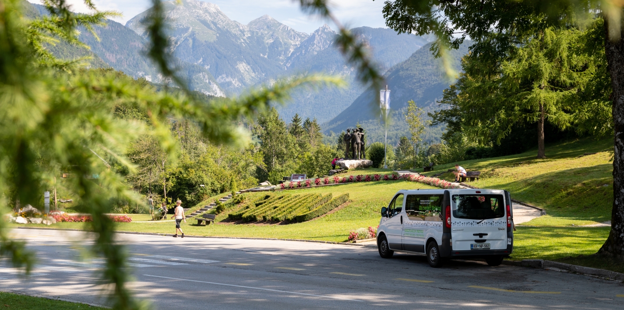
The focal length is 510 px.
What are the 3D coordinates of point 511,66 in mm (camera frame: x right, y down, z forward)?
(14633, -6529, 37856)

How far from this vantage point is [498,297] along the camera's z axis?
393 inches

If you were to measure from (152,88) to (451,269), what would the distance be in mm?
13855

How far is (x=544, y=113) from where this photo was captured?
38425 millimetres

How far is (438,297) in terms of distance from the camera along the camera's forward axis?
1010 cm

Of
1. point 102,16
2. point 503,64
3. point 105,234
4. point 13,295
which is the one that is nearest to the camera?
point 105,234

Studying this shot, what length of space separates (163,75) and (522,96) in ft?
135

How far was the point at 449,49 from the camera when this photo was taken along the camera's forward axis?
1.26 metres

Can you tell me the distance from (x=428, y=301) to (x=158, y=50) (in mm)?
9536

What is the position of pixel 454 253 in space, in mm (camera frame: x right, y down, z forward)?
(3769, 2592, 13635)

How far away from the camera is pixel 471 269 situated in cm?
1377

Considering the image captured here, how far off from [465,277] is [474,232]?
1702 mm

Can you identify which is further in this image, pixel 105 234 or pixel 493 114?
pixel 493 114

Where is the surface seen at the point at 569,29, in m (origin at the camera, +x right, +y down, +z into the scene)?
(17.75, -8.65, 35.59)

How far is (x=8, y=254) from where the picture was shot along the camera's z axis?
85 cm

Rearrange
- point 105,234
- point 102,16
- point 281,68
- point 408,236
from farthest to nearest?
point 408,236, point 102,16, point 281,68, point 105,234

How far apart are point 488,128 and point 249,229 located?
73.3 feet

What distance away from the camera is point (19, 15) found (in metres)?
0.73

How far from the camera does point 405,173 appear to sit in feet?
131

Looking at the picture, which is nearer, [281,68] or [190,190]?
[281,68]

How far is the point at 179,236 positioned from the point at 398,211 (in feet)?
46.2

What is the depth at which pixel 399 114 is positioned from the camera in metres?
1.21

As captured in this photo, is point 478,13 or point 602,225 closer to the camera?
point 478,13
